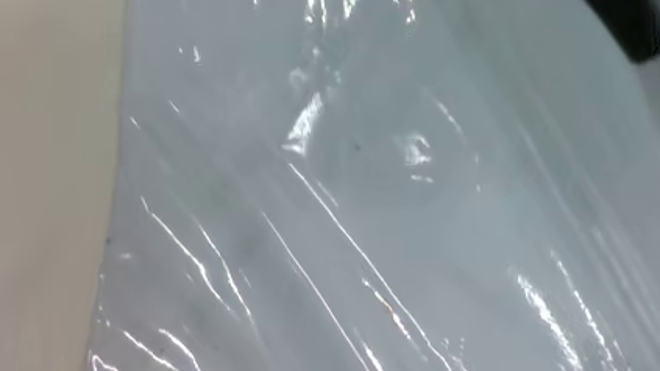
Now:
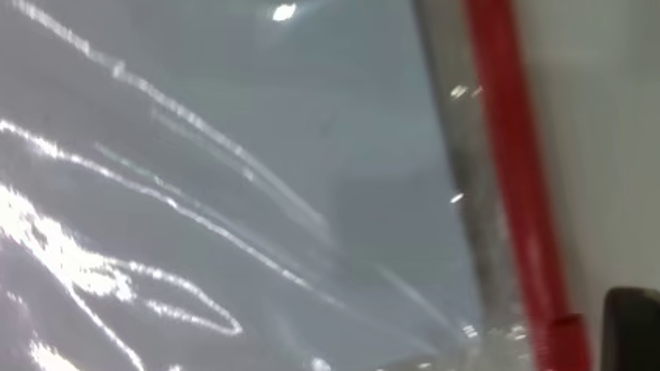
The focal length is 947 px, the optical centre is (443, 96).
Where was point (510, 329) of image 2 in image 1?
out of view
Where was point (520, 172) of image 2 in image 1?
out of view
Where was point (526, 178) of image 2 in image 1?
out of view
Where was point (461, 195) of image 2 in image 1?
out of view
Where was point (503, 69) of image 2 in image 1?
out of view
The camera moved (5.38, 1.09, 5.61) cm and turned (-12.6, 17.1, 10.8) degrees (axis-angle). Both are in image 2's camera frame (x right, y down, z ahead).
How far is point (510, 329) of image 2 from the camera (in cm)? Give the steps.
Match in image 1: out of view, so can't triangulate
Estimated depth ≈ 19.5 cm
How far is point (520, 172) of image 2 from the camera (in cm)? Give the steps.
Match in image 1: out of view, so can't triangulate
Estimated depth ≈ 18.5 cm
